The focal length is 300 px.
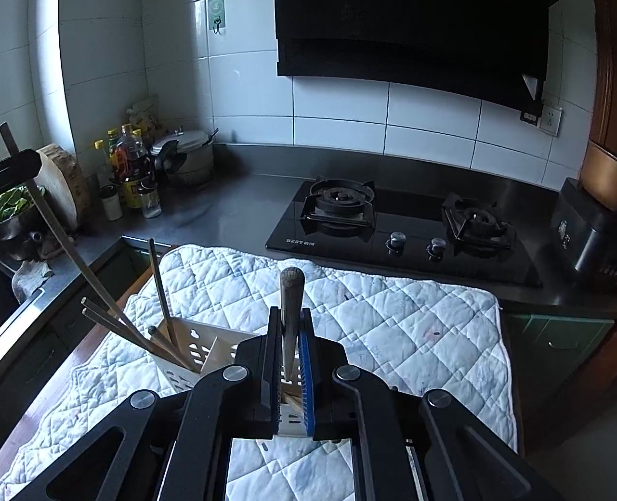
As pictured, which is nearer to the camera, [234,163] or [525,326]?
[525,326]

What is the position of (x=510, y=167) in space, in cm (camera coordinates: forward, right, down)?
(87.1, 74.5, -29.2)

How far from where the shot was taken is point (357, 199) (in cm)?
82.7

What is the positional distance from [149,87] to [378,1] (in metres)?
0.965

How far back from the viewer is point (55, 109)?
0.652 m

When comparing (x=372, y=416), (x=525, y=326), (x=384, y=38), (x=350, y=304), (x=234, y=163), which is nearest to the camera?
(x=372, y=416)

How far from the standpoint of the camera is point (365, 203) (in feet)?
2.636

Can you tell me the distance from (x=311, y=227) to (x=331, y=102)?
466mm

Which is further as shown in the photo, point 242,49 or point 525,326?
point 242,49

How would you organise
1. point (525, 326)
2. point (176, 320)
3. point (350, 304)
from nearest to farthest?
point (176, 320), point (350, 304), point (525, 326)

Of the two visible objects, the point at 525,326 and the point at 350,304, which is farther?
the point at 525,326

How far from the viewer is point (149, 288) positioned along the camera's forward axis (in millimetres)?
550

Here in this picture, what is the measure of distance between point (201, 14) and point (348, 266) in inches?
40.65

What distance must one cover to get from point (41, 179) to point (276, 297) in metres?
0.864

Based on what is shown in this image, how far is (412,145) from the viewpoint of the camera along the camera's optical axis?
0.937m

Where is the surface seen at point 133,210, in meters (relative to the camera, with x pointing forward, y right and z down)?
(0.870, -0.587, -0.133)

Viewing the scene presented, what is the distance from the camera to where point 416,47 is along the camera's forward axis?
27.19 inches

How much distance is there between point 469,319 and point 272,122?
894 mm

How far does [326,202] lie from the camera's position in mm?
826

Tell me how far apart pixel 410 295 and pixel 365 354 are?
173 mm

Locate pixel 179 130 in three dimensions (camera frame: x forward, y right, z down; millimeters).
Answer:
(971, -475, -449)

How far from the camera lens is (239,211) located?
2.834 ft

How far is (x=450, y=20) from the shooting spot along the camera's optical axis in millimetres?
591
